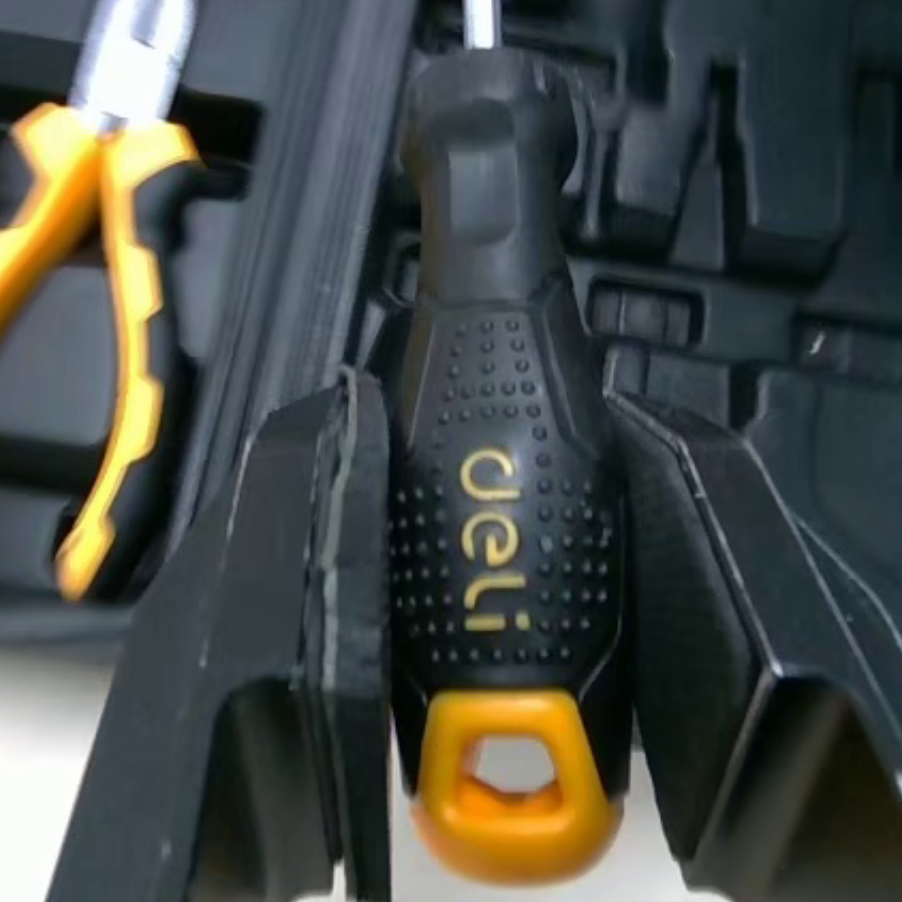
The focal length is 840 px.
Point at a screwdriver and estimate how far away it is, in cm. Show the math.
Location: (507, 481)
Opposite edges: (396, 416), (605, 412)
Size in the image = √((605 − 396)² + (416 − 412)²) = 209 px
Actual size ≈ 2.0 cm
Depth = focal length × actual size ÷ size in the image = 840 × 2.0 ÷ 209 = 8.0 cm
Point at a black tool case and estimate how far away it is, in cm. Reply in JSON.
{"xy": [815, 214], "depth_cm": 17.7}
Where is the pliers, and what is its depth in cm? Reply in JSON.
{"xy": [103, 150], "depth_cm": 16.5}
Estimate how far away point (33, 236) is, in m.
0.160
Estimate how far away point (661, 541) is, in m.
0.069
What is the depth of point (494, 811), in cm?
6.9
